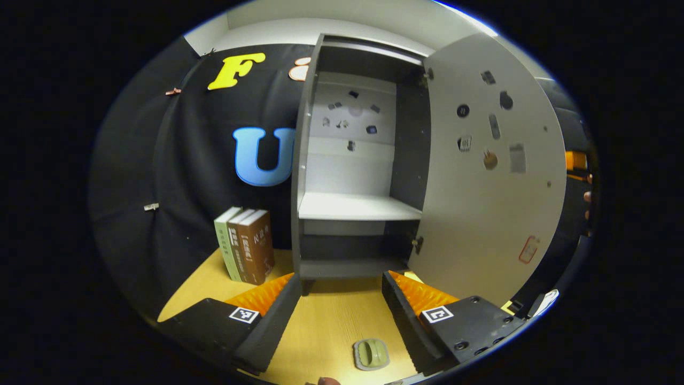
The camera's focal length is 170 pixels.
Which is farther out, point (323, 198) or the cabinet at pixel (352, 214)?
It would be point (323, 198).

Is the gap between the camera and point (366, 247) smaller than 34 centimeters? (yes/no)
No.

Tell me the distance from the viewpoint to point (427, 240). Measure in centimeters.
About 40.6 centimeters.

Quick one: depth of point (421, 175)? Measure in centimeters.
It's roughly 49.7 centimeters from the lens.

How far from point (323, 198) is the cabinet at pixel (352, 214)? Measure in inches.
About 7.4 inches, straight-line.

